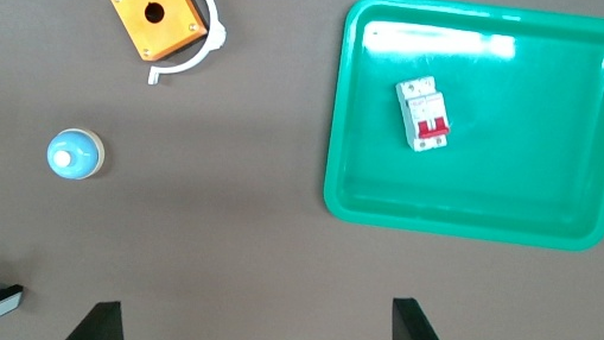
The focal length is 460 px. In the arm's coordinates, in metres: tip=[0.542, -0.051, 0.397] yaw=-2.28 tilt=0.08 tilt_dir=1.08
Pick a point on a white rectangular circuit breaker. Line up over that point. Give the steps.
White rectangular circuit breaker: at (423, 106)
Spot straight below the gripper: (301, 146)
Gap right in the image ≈ 0.129 m
Gap up in the image ≈ 0.052 m
Image right, in the arm's axes = (cos(yaw), sin(yaw)) = (cos(-2.28), sin(-2.28)) = (-0.651, -0.759)
Image up, in the arm's axes = (-sin(yaw), cos(yaw)) = (0.759, -0.651)
Move = gap right · image right + gap up · image up = 0.129 · (-0.651, -0.759) + 0.052 · (0.759, -0.651) = (-0.045, -0.132) m
New position = tip + move = (0.542, -0.051) + (-0.045, -0.132) = (0.497, -0.183) m
Length of the move = √((-0.045)² + (-0.132)²) = 0.139 m
Lined up already (within 0.02 m)? 0.139 ≥ 0.02, so no
